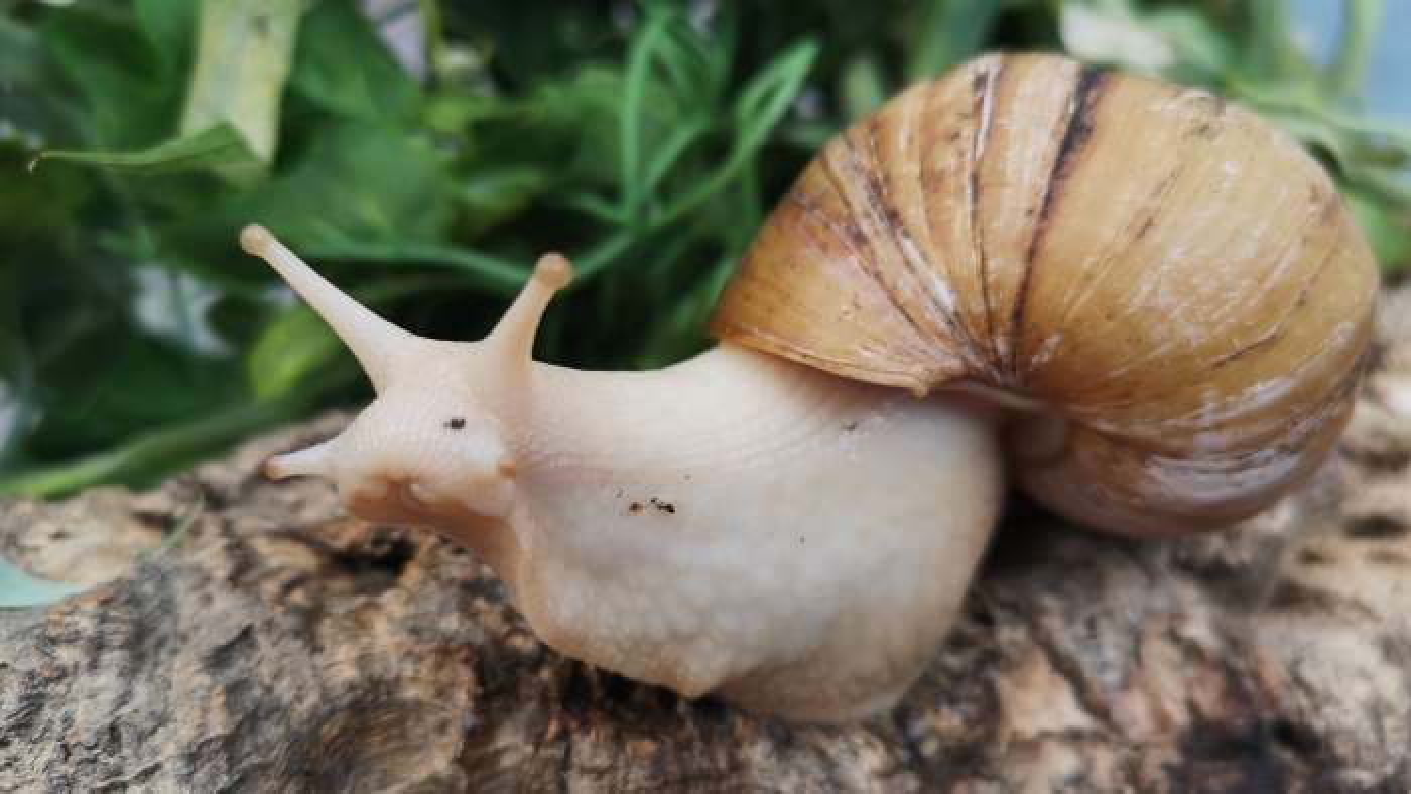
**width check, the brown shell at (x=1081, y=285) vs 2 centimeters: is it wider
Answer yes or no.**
Yes

